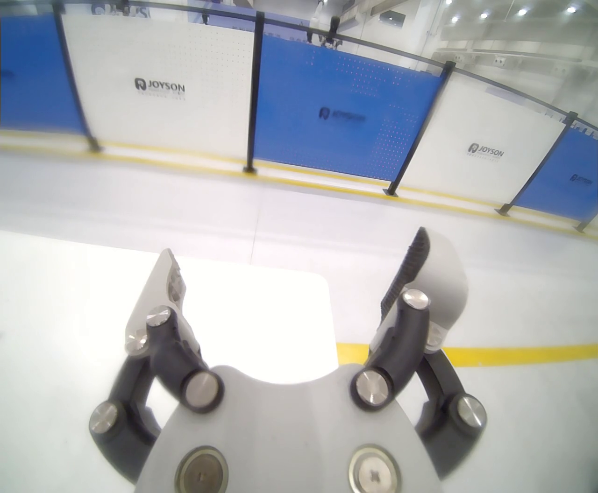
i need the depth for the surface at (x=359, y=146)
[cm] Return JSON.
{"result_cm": 205.5}
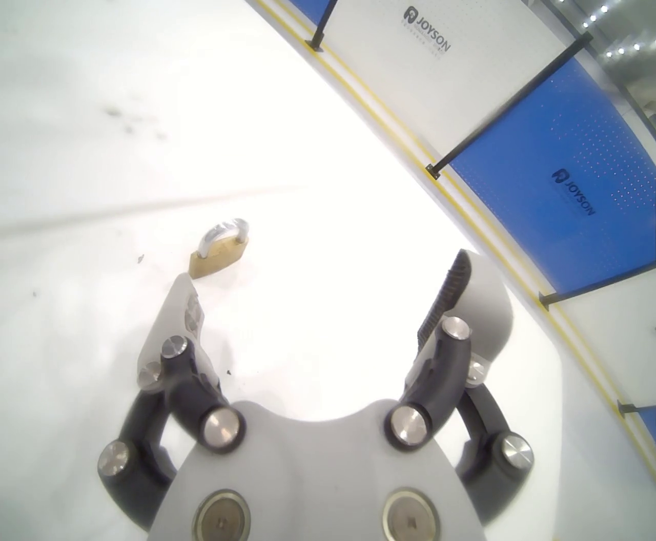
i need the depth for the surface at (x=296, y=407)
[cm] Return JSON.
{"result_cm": 19.5}
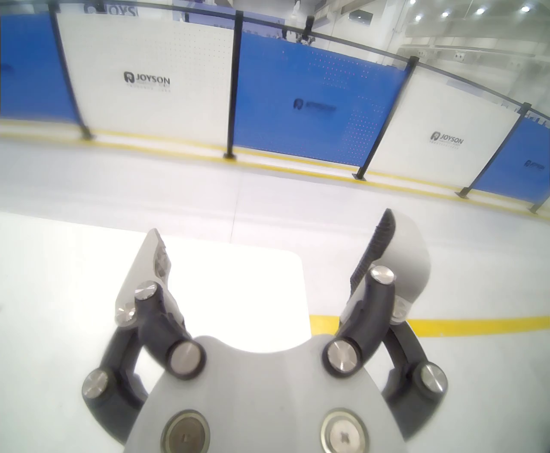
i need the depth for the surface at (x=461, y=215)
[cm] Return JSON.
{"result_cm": 205.2}
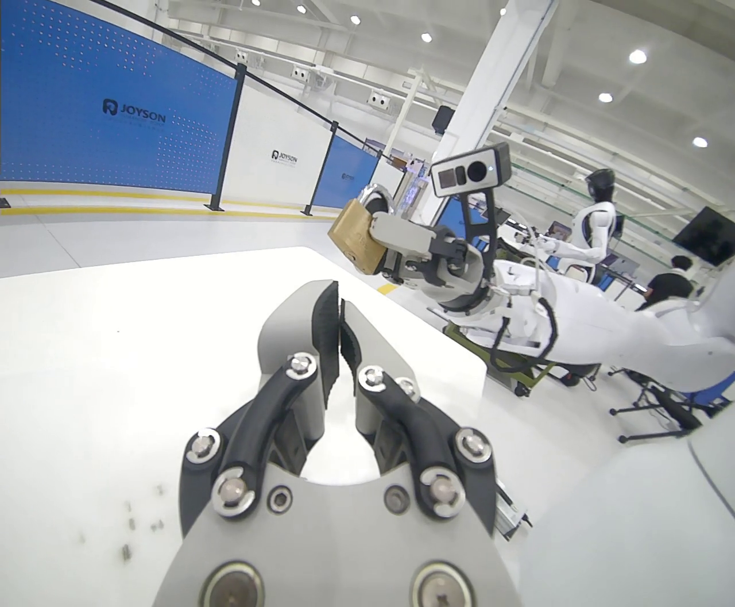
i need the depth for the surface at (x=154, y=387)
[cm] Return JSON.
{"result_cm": 28.6}
